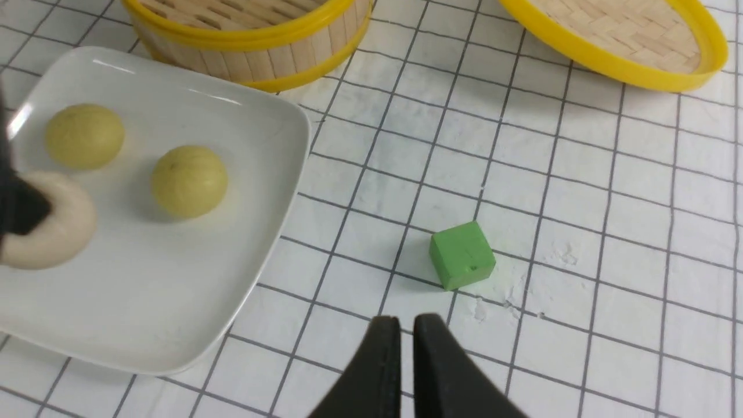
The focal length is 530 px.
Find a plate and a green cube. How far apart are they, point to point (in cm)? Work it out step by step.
Plate: at (132, 308), depth ≈ 37.3 cm
Green cube: at (460, 251), depth ≈ 36.0 cm
Gap in the image plane ≈ 23.3 cm
Depth gap = 37.3 - 36.0 = 1.3 cm
Total distance = √(gap in the image plane² + depth gap²) = √(23.3² + 1.3²) = 23.3 cm
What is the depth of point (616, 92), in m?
0.47
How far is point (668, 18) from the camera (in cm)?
49.9
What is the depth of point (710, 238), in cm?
40.4
